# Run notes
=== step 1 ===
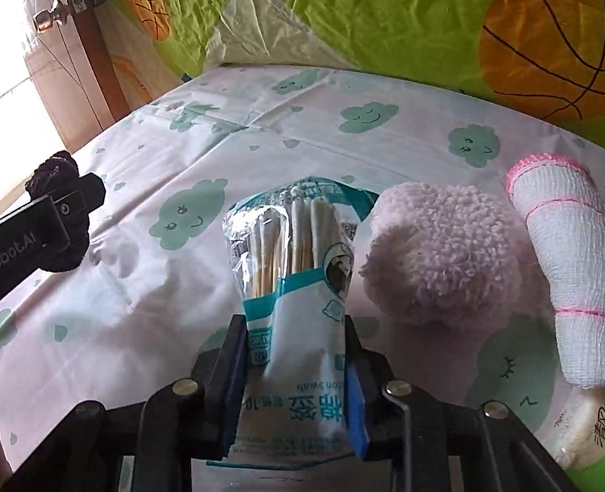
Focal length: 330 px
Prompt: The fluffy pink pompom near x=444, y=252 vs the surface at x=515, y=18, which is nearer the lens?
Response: the fluffy pink pompom near x=444, y=252

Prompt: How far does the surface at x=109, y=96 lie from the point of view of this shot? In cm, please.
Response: 55.3 cm

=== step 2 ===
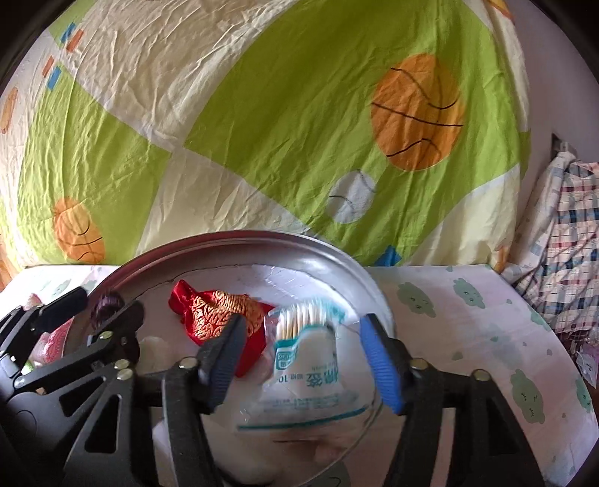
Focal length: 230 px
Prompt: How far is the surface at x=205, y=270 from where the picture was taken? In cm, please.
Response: 27.8 cm

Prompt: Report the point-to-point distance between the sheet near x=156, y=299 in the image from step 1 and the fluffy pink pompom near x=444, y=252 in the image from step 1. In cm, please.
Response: 14.2 cm

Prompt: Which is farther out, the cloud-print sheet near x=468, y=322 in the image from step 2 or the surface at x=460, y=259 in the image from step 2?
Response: the surface at x=460, y=259 in the image from step 2

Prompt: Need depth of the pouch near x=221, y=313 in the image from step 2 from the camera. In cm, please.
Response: 18.1 cm

